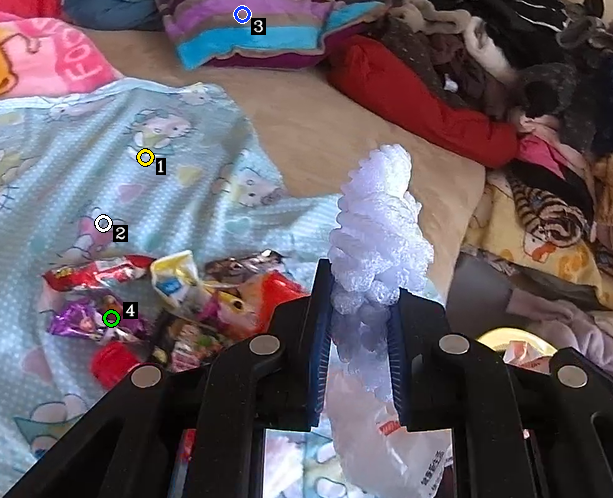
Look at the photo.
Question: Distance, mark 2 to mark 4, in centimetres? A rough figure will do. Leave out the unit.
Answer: 11

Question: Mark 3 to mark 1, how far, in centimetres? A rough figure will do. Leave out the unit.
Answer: 40

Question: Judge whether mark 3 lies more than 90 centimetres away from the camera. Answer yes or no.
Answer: No.

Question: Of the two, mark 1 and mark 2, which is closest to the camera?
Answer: mark 2

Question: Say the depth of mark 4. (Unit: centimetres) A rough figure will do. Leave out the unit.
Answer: 26

